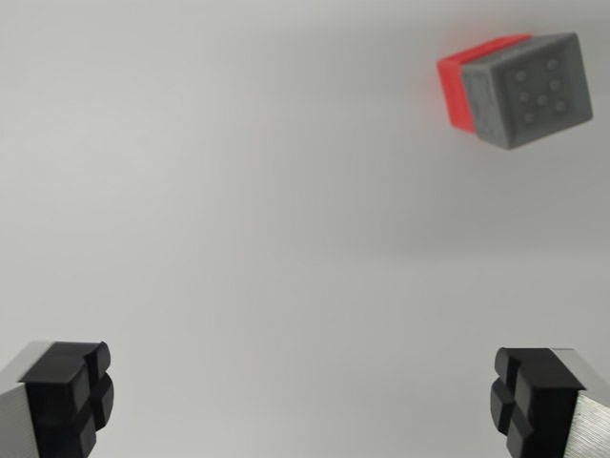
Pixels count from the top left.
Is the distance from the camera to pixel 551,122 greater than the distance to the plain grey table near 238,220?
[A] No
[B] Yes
[A]

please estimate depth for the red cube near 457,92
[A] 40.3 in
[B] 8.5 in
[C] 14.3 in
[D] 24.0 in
[C]

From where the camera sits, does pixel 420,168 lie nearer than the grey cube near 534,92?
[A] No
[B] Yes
[A]

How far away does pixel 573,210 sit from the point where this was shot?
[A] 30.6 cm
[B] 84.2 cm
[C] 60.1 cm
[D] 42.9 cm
[D]

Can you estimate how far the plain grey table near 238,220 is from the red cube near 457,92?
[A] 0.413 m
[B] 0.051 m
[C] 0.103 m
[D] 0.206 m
[D]

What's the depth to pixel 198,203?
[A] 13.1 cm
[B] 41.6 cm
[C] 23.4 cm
[B]

